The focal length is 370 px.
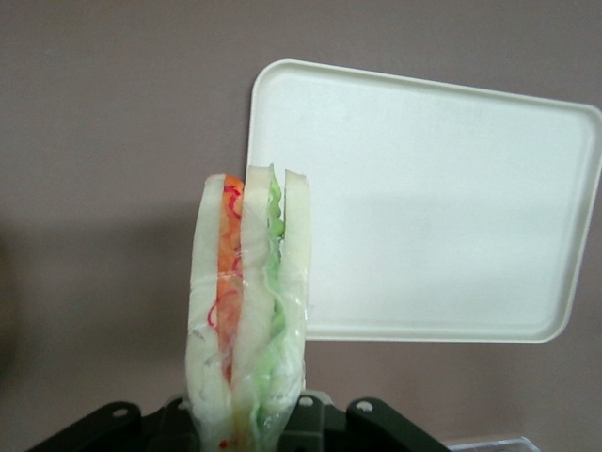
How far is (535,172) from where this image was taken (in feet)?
1.317

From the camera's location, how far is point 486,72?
375mm

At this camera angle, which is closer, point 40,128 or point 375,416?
point 375,416

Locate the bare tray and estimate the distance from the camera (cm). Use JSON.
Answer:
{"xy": [433, 198], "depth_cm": 38.6}

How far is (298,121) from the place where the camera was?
351 mm

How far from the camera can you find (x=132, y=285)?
35.2 centimetres

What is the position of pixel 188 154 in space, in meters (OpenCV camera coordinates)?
(-0.108, -0.071, 0.341)

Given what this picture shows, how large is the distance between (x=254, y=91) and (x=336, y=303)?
0.226 metres

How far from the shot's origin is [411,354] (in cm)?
41.4

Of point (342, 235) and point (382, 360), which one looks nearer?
point (342, 235)

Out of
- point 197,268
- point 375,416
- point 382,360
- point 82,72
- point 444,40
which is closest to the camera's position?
point 375,416

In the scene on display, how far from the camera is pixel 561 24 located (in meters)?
0.379

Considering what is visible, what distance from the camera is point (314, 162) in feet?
1.180

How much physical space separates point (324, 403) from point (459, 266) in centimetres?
33.5

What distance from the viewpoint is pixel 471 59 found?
0.370 meters

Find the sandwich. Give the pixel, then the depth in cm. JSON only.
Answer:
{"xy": [246, 312], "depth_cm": 14.1}

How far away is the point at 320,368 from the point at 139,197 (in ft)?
0.842

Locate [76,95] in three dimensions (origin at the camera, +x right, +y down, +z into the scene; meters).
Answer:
(-0.199, -0.118, 0.318)

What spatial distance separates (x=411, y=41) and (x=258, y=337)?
1.115 ft
